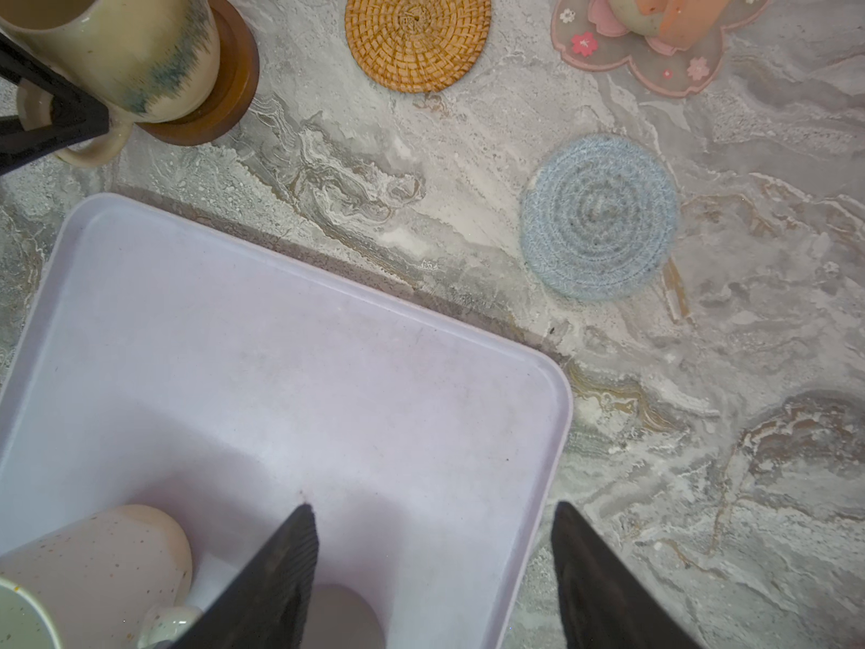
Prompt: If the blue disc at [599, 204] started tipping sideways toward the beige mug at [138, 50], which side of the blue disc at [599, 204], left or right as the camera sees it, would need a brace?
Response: left

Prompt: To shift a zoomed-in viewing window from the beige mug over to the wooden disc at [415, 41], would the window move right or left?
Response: right

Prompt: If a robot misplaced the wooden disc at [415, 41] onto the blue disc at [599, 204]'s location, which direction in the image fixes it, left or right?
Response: left

